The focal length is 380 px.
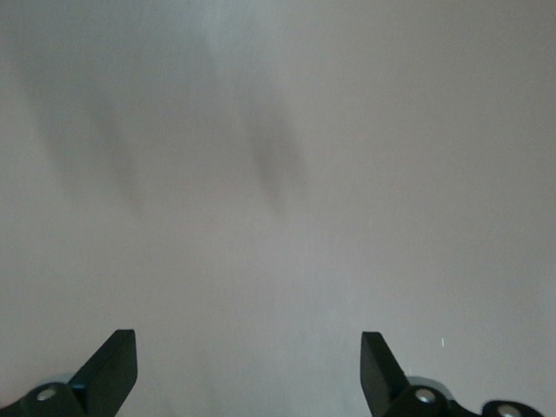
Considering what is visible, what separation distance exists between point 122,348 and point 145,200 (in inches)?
5.55

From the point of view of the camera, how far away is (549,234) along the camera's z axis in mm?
287

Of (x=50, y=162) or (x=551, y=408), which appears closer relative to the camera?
(x=50, y=162)

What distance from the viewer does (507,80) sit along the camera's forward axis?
27.1 cm

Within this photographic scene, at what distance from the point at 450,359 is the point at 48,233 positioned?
309mm

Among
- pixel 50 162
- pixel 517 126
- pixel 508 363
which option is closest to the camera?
pixel 50 162

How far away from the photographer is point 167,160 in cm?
25.9

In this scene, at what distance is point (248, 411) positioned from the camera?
0.285 meters

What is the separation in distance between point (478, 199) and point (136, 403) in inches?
11.56

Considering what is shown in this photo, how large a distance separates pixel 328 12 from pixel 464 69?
0.103 meters

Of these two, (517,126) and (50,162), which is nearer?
(50,162)

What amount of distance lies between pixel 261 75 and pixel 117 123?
0.102 meters

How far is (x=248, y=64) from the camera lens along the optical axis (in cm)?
25.5

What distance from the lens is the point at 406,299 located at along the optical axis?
284 millimetres

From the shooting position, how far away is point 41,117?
24.9 centimetres

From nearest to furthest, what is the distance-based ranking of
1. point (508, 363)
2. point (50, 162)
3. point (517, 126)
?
point (50, 162) < point (517, 126) < point (508, 363)

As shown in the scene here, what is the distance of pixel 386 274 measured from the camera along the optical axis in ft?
0.920

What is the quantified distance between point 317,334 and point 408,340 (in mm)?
70

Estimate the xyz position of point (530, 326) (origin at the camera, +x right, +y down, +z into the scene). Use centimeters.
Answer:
(19.6, 9.1, 29.5)

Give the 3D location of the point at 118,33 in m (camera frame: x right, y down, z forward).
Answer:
(-0.105, -0.115, 0.247)

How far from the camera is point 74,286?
0.866 feet

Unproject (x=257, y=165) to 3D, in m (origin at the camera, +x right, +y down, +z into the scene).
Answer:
(-0.014, -0.030, 0.264)

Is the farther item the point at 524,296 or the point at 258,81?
the point at 524,296
